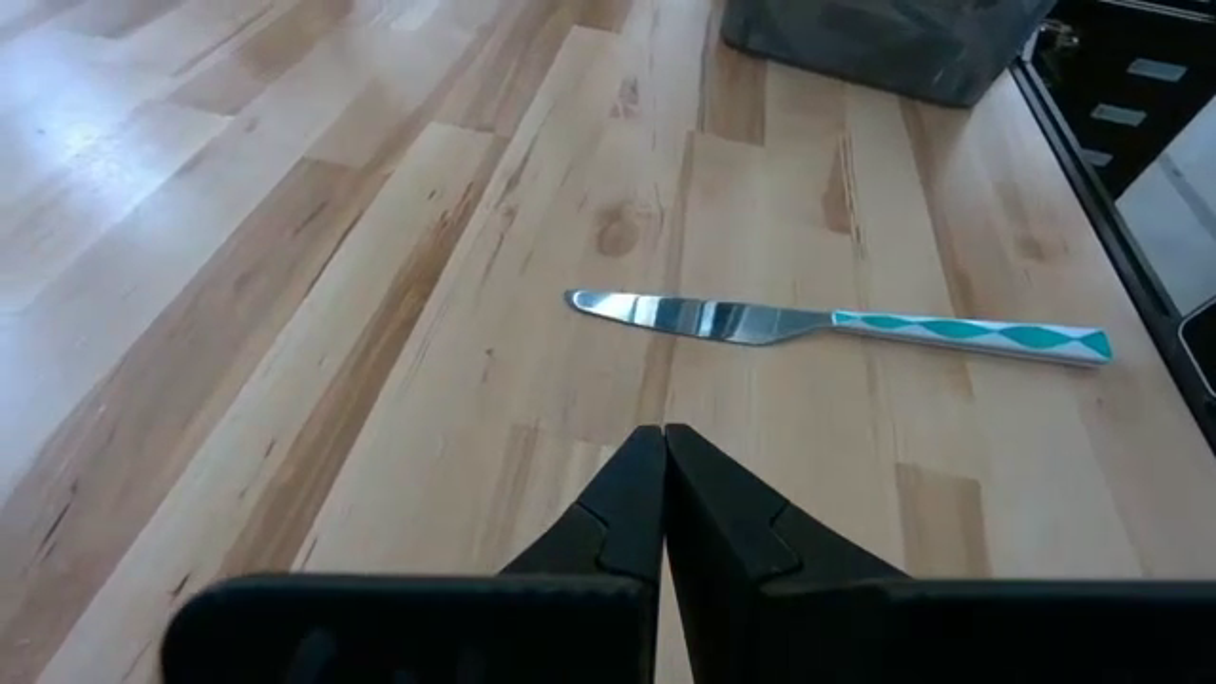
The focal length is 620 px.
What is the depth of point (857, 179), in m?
0.334
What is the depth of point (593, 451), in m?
0.208
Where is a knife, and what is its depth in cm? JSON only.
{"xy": [724, 322], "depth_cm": 25.3}
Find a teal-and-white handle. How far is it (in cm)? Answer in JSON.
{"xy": [1057, 342], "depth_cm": 25.8}
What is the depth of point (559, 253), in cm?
26.7
